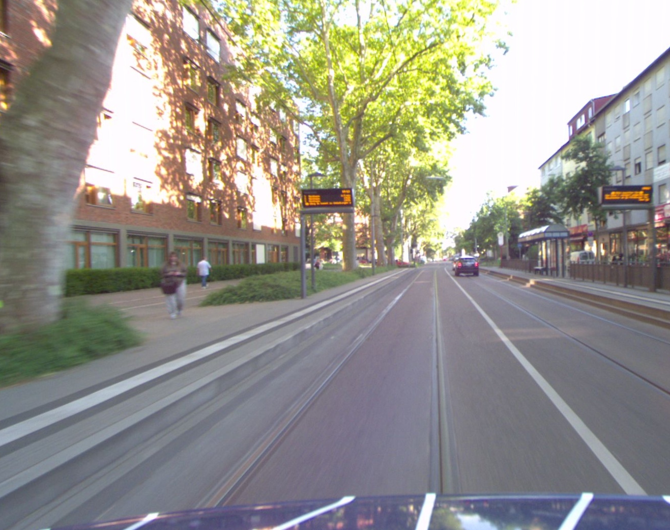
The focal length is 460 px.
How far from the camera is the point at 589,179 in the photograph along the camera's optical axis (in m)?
32.0

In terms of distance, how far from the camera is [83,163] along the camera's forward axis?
6905 millimetres

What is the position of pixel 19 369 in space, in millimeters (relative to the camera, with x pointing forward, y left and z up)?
(5886, 3303, -1131)

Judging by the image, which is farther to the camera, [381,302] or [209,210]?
[209,210]

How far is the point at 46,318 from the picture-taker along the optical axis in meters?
6.52

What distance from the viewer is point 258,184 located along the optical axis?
4572 centimetres

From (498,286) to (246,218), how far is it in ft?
85.8

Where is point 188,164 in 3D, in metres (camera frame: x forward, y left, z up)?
(33.55, 9.22, 6.72)

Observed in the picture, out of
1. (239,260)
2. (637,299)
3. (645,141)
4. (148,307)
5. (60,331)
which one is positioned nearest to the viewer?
(60,331)

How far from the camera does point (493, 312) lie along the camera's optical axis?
42.4ft

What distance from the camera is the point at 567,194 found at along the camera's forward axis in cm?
3152

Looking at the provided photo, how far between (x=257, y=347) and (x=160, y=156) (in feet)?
84.9

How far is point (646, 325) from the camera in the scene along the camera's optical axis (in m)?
8.88

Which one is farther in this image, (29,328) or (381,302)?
(381,302)

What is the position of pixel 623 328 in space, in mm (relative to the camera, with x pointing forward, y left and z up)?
(9204, -6410, -1415)

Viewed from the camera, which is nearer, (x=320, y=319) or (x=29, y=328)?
(x=29, y=328)

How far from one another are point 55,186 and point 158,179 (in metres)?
25.2

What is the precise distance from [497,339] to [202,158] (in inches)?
1214

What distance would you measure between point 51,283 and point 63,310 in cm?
74

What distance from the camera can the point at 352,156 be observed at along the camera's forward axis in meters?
29.2

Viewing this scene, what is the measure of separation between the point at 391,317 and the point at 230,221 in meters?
29.0

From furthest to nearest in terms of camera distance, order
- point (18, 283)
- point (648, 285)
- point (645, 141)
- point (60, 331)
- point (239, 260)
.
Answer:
point (239, 260) → point (645, 141) → point (648, 285) → point (60, 331) → point (18, 283)

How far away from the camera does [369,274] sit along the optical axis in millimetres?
32673
